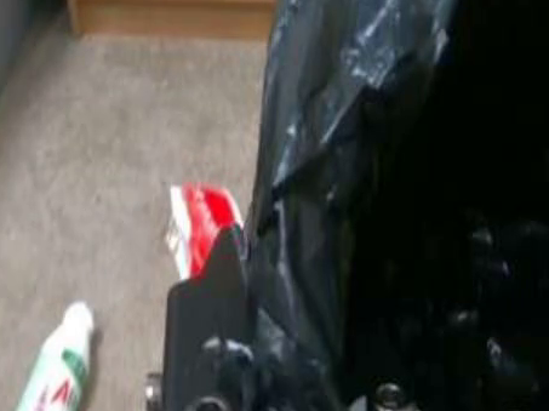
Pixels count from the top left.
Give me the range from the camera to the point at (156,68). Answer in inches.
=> It's about 35.8 in away.
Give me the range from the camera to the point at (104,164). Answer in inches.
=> It's about 29.9 in away.
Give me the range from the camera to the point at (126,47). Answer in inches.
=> It's about 37.2 in away.
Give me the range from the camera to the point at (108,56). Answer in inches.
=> It's about 36.5 in away.
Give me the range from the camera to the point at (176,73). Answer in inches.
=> It's about 35.5 in away.
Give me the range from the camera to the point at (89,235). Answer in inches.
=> It's about 26.6 in away.
